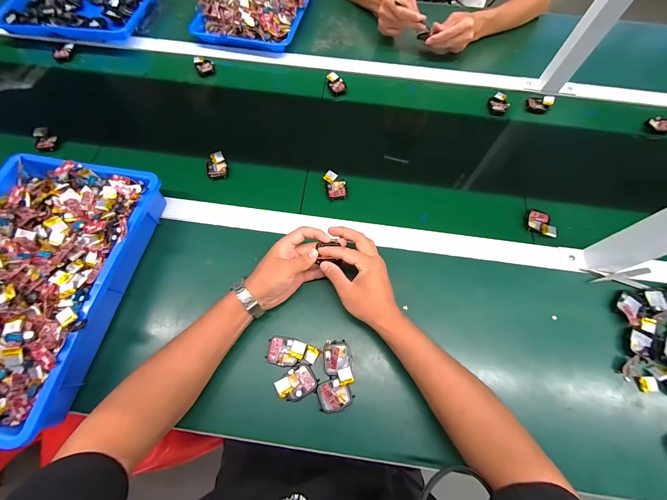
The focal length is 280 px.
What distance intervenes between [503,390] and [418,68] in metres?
0.691

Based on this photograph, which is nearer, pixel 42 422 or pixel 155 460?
pixel 42 422

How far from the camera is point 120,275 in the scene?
405 millimetres

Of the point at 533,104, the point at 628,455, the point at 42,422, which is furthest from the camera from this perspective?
the point at 533,104

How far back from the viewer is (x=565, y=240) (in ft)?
1.581

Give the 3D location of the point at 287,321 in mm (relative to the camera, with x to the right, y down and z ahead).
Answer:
(-68, 106, 414)

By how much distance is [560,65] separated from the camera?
22.70 inches

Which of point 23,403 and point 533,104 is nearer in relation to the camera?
point 23,403

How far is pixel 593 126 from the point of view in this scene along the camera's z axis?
1.876 ft

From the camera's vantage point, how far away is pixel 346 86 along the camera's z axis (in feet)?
2.039

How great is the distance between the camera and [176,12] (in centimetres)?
74.2

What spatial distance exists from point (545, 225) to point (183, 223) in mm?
613

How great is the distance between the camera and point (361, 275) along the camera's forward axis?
0.364m

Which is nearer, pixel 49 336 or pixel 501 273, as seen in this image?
pixel 49 336

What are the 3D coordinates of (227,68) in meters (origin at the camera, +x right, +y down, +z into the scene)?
(-0.240, -0.409, 0.635)

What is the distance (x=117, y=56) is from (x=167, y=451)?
921 mm

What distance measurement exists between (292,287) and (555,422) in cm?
39.6

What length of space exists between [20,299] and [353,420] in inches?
17.53

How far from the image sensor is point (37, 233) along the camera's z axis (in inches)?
15.87

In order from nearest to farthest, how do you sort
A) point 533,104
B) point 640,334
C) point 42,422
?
point 42,422 → point 640,334 → point 533,104

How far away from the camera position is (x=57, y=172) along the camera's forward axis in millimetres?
426

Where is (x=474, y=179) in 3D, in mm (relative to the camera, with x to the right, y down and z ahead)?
(454, -227, 905)

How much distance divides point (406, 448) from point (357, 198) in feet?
1.235
